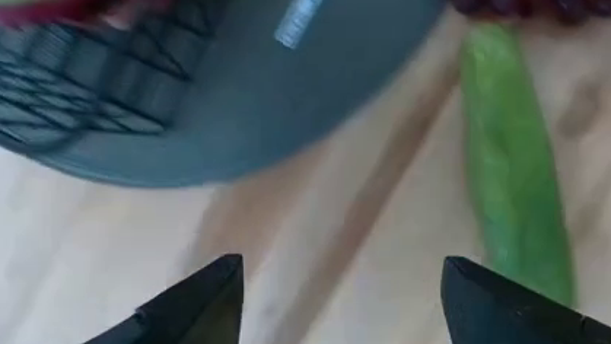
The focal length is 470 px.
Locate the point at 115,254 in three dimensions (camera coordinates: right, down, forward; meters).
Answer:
(-0.111, 0.048, 0.274)

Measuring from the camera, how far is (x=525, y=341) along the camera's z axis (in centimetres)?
7.3

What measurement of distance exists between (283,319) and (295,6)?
0.177 metres

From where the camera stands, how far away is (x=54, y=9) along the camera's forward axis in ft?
0.817

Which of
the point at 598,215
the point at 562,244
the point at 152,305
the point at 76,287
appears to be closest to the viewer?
the point at 152,305

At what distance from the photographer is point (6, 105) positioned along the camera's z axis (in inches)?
11.40

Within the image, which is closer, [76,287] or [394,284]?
[394,284]

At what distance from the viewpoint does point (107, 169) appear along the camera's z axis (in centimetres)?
27.9

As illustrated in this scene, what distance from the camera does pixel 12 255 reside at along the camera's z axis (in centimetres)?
28.2

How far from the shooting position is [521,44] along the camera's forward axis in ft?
0.843

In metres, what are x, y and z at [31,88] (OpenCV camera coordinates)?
(-0.166, -0.051, 0.288)

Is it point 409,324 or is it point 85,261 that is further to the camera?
point 85,261

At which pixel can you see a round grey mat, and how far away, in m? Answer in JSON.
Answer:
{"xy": [279, 92], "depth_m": 0.270}

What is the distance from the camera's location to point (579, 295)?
0.794 feet

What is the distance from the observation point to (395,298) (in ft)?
0.831

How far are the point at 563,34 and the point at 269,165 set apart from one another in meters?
0.174

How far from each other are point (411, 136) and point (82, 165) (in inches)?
7.57

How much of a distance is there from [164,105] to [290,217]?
99 mm
